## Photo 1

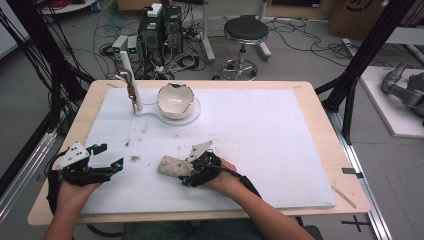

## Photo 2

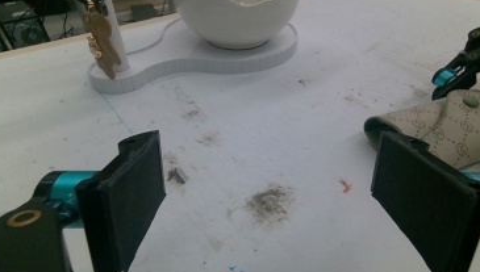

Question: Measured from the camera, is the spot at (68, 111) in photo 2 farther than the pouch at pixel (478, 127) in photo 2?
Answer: yes

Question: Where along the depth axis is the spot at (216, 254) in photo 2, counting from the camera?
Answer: about 15.5 centimeters

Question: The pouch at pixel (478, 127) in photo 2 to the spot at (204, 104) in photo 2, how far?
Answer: about 21.2 centimeters

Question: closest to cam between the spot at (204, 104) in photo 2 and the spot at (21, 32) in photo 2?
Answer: the spot at (204, 104) in photo 2

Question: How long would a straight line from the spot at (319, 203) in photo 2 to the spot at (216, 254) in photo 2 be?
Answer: about 7.2 centimeters

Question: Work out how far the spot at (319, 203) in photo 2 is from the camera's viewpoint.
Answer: about 18.2 centimeters

